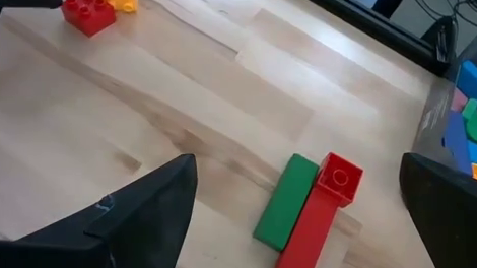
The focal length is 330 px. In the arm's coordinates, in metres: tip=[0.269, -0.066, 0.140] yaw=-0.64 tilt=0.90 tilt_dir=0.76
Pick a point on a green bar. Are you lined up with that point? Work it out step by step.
Green bar: pixel (278, 219)
Going straight down, the gripper lands at: (244, 243)
Gap right in the picture ≈ 0.024 m
Gap up in the picture ≈ 0.017 m
Picture right, in the arm's axes = (cos(yaw), sin(yaw)) = (cos(-0.64), sin(-0.64)) = (0.802, -0.597)
Picture up, in the arm's axes = (-sin(yaw), cos(yaw)) = (0.597, 0.802)
Move = gap right · picture right + gap up · picture up = 0.024 · (0.802, -0.597) + 0.017 · (0.597, 0.802) = (0.029, -0.001) m
Goal = tip + move = (0.269, -0.066) + (0.029, -0.001) = (0.298, -0.067) m
Length of the move = √(0.029² + (-0.001)²) = 0.029 m
Lined up (within 0.02 m)? 0.029 ≥ 0.02, so no
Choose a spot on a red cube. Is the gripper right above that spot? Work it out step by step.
Red cube: pixel (339, 173)
Going straight down, the gripper lands at: (244, 243)
Gap right in the picture ≈ 0.075 m
Gap up in the picture ≈ 0.056 m
Picture right, in the arm's axes = (cos(yaw), sin(yaw)) = (cos(-0.64), sin(-0.64)) = (0.802, -0.597)
Picture up, in the arm's axes = (-sin(yaw), cos(yaw)) = (0.597, 0.802)
Move = gap right · picture right + gap up · picture up = 0.075 · (0.802, -0.597) + 0.056 · (0.597, 0.802) = (0.094, 0.000) m
Goal = tip + move = (0.269, -0.066) + (0.094, 0.000) = (0.363, -0.066) m
Length of the move = √(0.094² + 0.000²) = 0.094 m
Lined up (within 0.02 m)? 0.094 ≥ 0.02, so no
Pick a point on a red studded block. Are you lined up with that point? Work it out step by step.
Red studded block: pixel (88, 11)
Going straight down, the gripper lands at: (244, 243)
Gap right in the picture ≈ -0.150 m
Gap up in the picture ≈ 0.184 m
Picture right, in the arm's axes = (cos(yaw), sin(yaw)) = (cos(-0.64), sin(-0.64)) = (0.802, -0.597)
Picture up, in the arm's axes = (-sin(yaw), cos(yaw)) = (0.597, 0.802)
Move = gap right · picture right + gap up · picture up = -0.150 · (0.802, -0.597) + 0.184 · (0.597, 0.802) = (-0.010, 0.237) m
Goal = tip + move = (0.269, -0.066) + (-0.010, 0.237) = (0.259, 0.171) m
Length of the move = √((-0.010)² + 0.237²) = 0.237 m
Lined up (within 0.02 m)? 0.237 ≥ 0.02, so no
